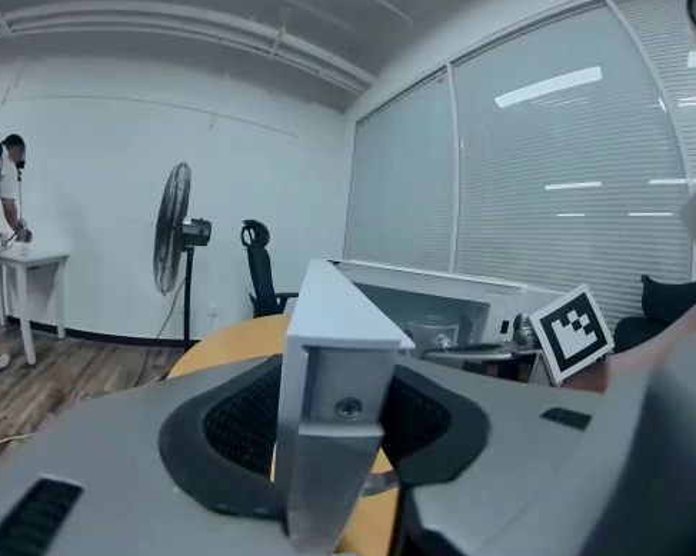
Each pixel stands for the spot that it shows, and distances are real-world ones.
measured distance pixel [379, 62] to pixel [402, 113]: 0.88 meters.
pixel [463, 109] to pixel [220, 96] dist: 2.04 meters.
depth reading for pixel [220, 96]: 1.38 meters.
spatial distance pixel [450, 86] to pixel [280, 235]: 1.77 meters.
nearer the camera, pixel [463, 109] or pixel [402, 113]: Pixel [463, 109].
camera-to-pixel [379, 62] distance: 1.55 meters.
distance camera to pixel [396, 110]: 1.45 meters.
